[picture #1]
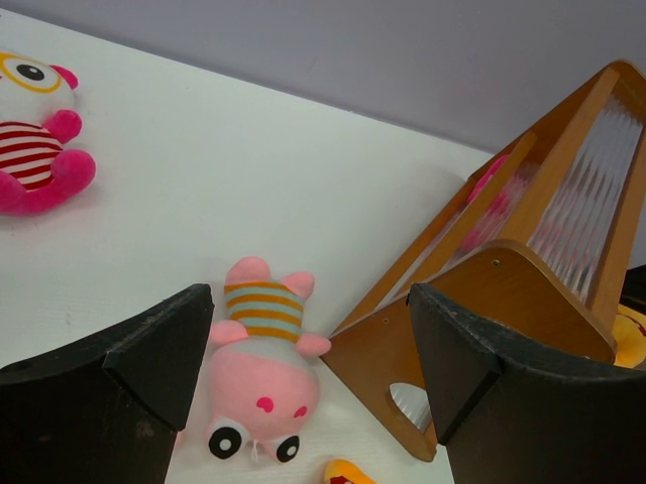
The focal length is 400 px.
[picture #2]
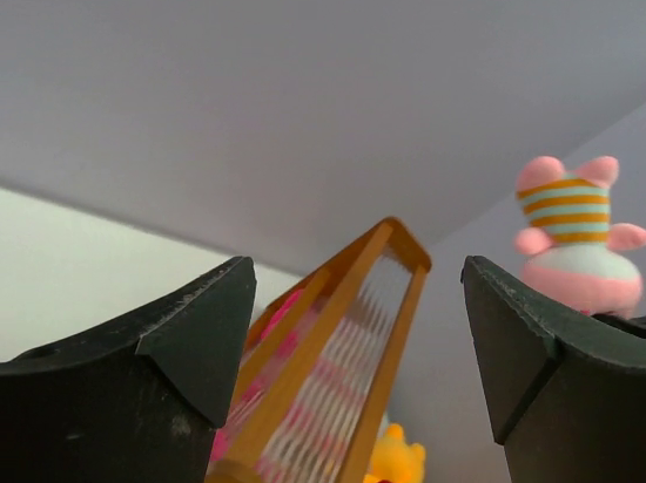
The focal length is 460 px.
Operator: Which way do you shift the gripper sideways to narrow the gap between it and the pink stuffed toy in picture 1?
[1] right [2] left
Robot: [2] left
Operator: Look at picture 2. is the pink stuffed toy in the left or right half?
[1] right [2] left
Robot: [1] right
